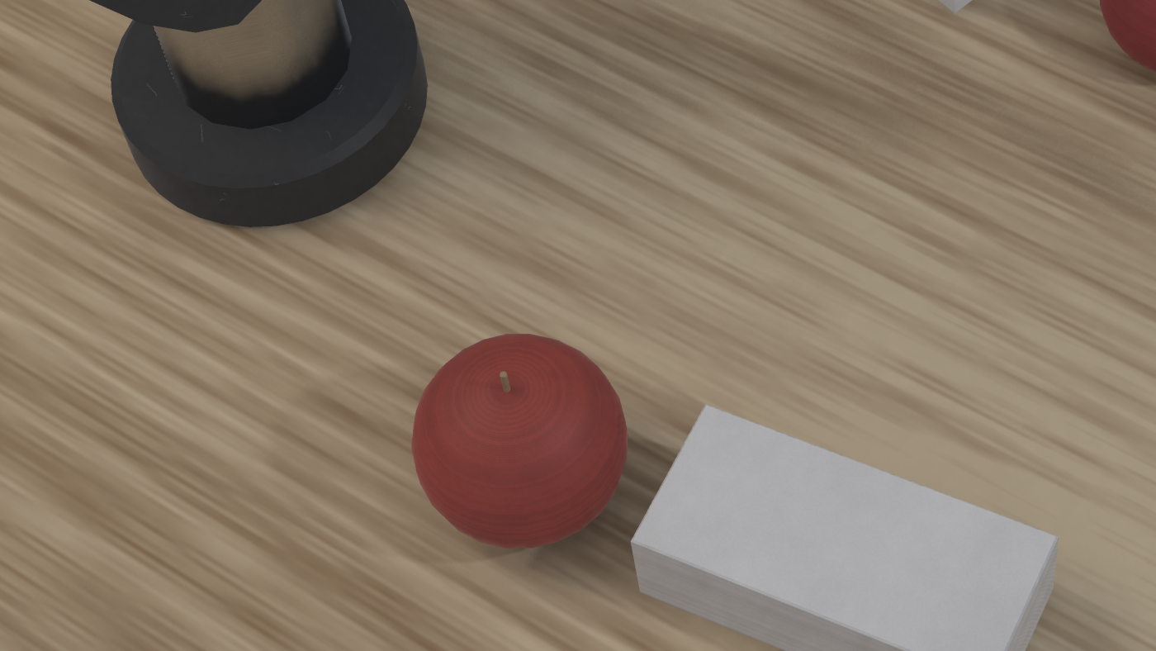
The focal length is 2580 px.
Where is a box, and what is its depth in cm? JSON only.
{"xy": [834, 550], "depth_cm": 90.8}
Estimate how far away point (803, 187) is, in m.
1.044
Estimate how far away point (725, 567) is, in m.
0.908
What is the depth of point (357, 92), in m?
1.051
